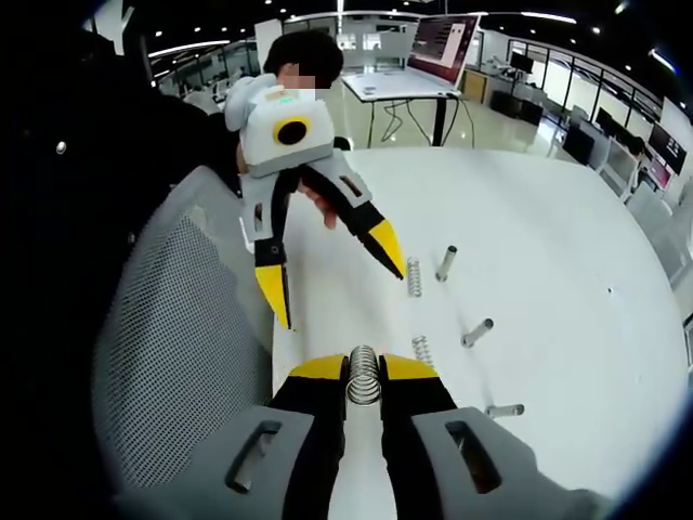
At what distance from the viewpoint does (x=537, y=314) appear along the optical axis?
0.23 m

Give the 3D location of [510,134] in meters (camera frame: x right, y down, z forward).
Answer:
(2.293, -1.800, 2.462)

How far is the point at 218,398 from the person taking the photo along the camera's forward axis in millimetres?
169

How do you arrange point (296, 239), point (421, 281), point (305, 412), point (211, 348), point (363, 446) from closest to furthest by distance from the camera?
point (305, 412)
point (363, 446)
point (211, 348)
point (421, 281)
point (296, 239)

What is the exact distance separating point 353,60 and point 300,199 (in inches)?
201.47

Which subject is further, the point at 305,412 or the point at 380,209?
the point at 380,209

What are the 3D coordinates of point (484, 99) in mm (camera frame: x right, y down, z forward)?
(2551, -3112, 3197)

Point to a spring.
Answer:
(364, 380)

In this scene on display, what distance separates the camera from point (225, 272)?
243 mm

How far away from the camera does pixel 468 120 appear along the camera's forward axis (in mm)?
2686

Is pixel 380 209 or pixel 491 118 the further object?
pixel 491 118

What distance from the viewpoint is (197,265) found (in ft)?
0.68

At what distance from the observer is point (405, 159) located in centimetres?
48.1

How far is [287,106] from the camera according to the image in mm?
125

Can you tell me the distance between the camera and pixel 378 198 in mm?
395

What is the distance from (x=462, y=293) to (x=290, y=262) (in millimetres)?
239

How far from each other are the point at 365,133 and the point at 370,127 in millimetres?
180

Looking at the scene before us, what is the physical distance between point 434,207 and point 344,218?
0.24 m
